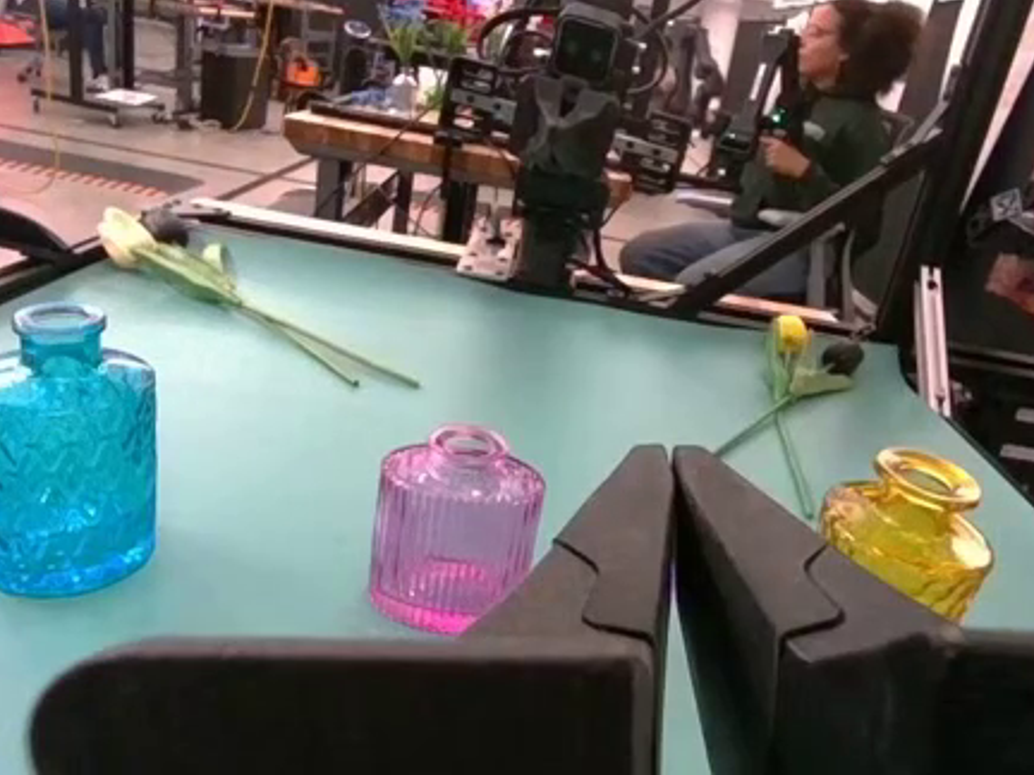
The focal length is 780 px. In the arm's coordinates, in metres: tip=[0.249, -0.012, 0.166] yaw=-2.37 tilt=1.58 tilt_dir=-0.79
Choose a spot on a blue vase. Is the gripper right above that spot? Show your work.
Blue vase: at (61, 393)
Spot straight below the gripper: below the picture
Gap right in the picture ≈ -0.206 m
Gap up in the picture ≈ 0.174 m
Picture right, in the arm's axes = (cos(yaw), sin(yaw)) = (cos(-2.37), sin(-2.37)) = (-0.717, -0.697)
Picture up, in the arm's axes = (-sin(yaw), cos(yaw)) = (0.697, -0.717)
Move = gap right × picture right + gap up × picture up = -0.206 × (-0.717, -0.697) + 0.174 × (0.697, -0.717) = (0.269, 0.019) m
Target = tip + move = (0.249, -0.012) + (0.269, 0.019) = (0.518, 0.007) m
Distance to move = √(0.269² + 0.019²) = 0.270 m
Lined up (within 0.02 m)? 0.270 ≥ 0.02, so no
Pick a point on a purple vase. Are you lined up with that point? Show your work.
Purple vase: at (460, 496)
Spot straight below the gripper: below the picture
Gap right in the picture ≈ -0.050 m
Gap up in the picture ≈ 0.180 m
Picture right, in the arm's axes = (cos(yaw), sin(yaw)) = (cos(-2.37), sin(-2.37)) = (-0.717, -0.697)
Picture up, in the arm's axes = (-sin(yaw), cos(yaw)) = (0.697, -0.717)
Move = gap right × picture right + gap up × picture up = -0.050 × (-0.717, -0.697) + 0.180 × (0.697, -0.717) = (0.161, -0.094) m
Target = tip + move = (0.249, -0.012) + (0.161, -0.094) = (0.410, -0.106) m
Distance to move = √(0.161² + (-0.094)²) = 0.186 m
Lined up (within 0.02 m)? 0.186 ≥ 0.02, so no
